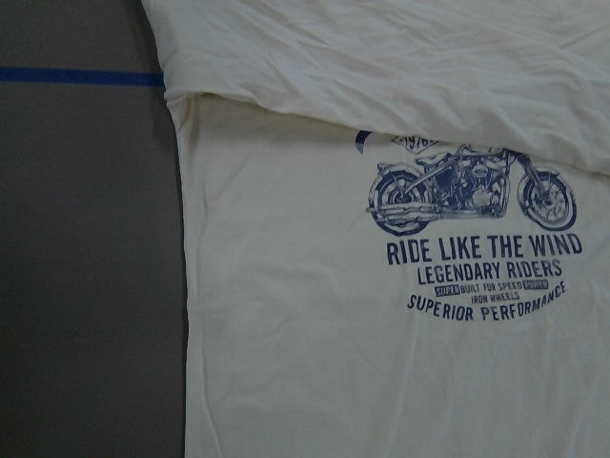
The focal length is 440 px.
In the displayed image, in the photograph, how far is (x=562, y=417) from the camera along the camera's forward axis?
1.015 feet

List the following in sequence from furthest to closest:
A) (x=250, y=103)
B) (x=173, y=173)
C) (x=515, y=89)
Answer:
1. (x=515, y=89)
2. (x=250, y=103)
3. (x=173, y=173)

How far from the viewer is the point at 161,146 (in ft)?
0.966

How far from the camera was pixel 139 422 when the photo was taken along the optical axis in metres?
0.257

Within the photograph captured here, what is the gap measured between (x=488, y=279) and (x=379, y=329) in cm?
9.2

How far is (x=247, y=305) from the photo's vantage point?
276 millimetres

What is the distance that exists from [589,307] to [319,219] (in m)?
0.219

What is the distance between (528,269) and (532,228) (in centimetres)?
3.2

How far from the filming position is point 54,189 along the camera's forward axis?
275 millimetres

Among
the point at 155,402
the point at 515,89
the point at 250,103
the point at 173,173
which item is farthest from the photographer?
the point at 515,89

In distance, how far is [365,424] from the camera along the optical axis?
0.280 meters

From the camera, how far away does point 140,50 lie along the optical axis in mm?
306

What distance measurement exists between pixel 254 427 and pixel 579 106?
1.193 feet

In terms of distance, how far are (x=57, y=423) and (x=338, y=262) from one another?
0.189 metres

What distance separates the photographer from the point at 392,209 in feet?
1.027

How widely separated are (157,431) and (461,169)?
0.272m

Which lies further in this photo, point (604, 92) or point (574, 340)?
point (604, 92)

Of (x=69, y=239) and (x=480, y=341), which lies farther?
(x=480, y=341)

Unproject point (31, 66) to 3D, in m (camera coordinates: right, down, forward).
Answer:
(-0.178, -0.108, 0.288)

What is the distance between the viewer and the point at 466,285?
1.021 ft

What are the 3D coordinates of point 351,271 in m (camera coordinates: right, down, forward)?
(0.030, 0.026, 0.295)

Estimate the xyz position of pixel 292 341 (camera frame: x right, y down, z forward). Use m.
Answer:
(-0.008, 0.069, 0.278)
